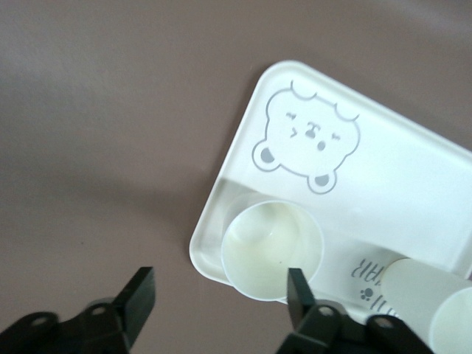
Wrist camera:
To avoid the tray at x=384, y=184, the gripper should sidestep left.
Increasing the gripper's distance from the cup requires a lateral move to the left.
